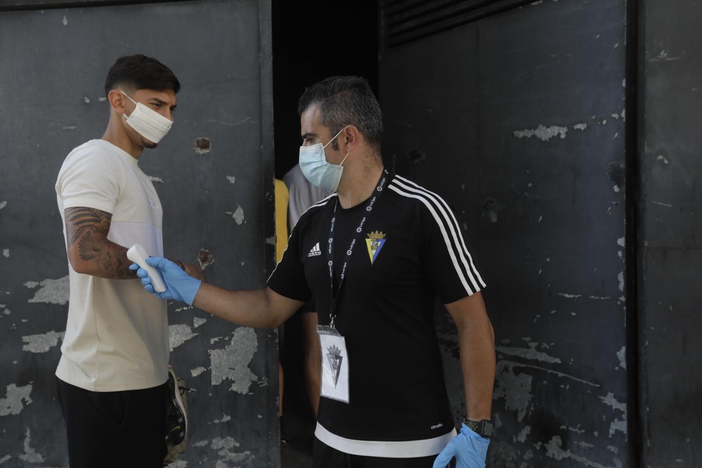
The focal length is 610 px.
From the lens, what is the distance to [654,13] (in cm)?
280

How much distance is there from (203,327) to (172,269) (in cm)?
135

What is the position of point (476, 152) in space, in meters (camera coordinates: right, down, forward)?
(0.71, -0.47, 3.49)

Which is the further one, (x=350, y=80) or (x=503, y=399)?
(x=503, y=399)

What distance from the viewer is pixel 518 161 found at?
3.30 metres

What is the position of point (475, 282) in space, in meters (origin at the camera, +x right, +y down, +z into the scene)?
(0.37, 0.15, 1.83)

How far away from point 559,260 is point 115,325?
2.17 metres

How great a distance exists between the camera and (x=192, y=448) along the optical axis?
3.38 metres

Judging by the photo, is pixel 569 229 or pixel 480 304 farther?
pixel 569 229

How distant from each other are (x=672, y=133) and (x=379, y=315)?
1832 millimetres

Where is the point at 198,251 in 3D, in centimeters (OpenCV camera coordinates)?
(-84, 10, 338)

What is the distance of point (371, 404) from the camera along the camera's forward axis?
72.6 inches

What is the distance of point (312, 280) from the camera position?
202 cm

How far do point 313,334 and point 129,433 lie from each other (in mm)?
1851

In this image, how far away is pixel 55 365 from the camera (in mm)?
3379

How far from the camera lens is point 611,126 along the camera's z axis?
2928 millimetres

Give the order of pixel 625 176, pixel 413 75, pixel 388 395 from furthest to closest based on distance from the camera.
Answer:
pixel 413 75
pixel 625 176
pixel 388 395

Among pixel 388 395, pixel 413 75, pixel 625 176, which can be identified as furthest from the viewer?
pixel 413 75

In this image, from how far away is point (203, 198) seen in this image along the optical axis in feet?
11.0

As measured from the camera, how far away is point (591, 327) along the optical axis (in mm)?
3037

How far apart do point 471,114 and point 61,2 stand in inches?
92.5

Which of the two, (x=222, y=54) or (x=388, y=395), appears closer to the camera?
(x=388, y=395)

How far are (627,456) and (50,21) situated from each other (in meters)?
3.74
